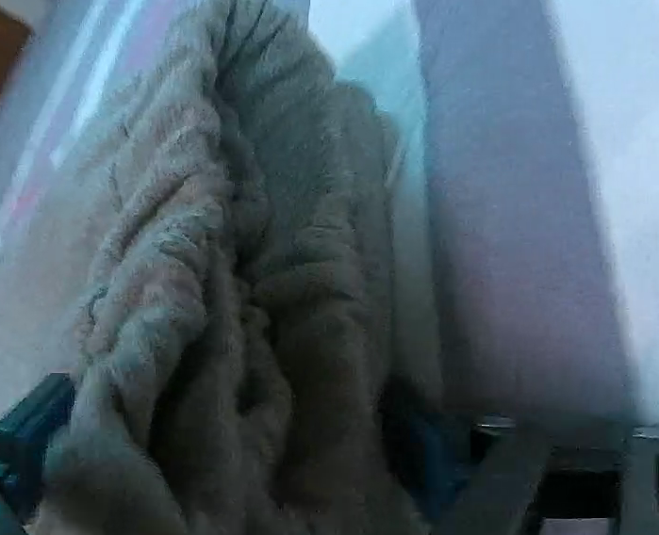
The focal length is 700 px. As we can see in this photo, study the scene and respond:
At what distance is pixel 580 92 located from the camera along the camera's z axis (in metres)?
0.144

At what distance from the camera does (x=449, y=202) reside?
16.5 cm

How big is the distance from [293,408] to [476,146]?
3.07 inches

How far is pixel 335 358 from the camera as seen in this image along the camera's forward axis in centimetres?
12.7

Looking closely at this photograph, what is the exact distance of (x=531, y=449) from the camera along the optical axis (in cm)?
9.0

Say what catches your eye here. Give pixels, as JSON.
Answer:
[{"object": "pants", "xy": [229, 228]}]

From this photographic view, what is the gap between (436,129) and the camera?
179 mm

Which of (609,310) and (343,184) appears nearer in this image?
(609,310)

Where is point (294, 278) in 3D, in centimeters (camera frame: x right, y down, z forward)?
(-0.7, 0.2, 13.3)

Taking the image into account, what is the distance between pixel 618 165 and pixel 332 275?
2.38 inches

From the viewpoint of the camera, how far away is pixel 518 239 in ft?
0.469

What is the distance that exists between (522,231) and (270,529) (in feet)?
0.253

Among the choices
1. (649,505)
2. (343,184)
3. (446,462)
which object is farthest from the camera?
(343,184)

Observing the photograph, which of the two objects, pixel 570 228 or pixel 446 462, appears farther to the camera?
pixel 570 228

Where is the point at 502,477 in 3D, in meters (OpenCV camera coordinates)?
(0.022, 0.026, 0.083)

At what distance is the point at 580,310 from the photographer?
0.125m

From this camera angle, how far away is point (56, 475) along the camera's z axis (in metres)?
0.106

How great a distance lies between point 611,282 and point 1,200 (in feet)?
2.214
